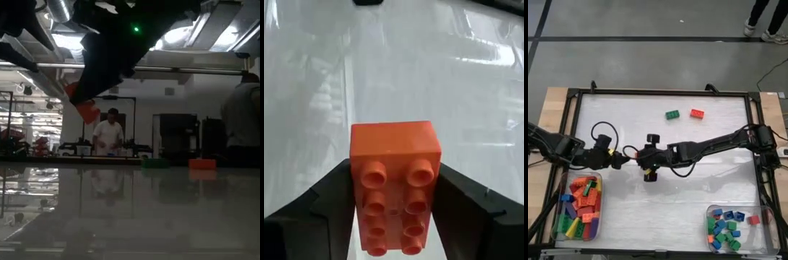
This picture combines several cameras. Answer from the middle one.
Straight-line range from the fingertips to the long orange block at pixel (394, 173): 2 centimetres.
